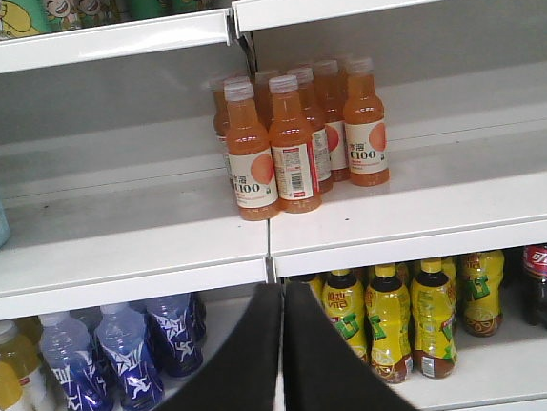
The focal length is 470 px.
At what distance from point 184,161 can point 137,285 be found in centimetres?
35.3

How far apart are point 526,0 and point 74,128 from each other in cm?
83.2

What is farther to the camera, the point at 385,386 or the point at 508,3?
the point at 508,3

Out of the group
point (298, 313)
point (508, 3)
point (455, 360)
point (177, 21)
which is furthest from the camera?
point (508, 3)

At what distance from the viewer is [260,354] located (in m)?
0.083

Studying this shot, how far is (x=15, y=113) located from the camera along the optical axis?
0.870 m

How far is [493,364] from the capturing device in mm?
763

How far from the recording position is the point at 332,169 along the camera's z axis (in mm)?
789

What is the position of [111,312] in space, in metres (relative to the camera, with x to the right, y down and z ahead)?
(-0.245, 0.162, 0.724)

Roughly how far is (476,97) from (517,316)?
1.328 feet

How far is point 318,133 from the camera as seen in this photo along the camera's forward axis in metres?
0.719

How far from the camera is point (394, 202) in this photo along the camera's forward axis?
2.258 feet

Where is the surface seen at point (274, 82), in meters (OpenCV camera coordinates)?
(0.002, -0.169, 0.648)

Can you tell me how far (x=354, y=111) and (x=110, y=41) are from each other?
0.377m

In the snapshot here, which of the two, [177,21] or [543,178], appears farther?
[543,178]

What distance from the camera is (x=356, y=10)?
0.479 m

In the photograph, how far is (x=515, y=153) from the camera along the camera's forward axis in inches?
31.23

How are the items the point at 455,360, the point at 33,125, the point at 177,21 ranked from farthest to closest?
the point at 33,125, the point at 455,360, the point at 177,21

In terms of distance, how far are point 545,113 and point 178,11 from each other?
0.680 metres

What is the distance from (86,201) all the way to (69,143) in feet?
0.375

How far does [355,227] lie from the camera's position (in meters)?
0.635

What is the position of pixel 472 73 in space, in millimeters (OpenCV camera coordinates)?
(360, -239, 851)

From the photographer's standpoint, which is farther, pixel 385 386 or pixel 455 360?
pixel 455 360
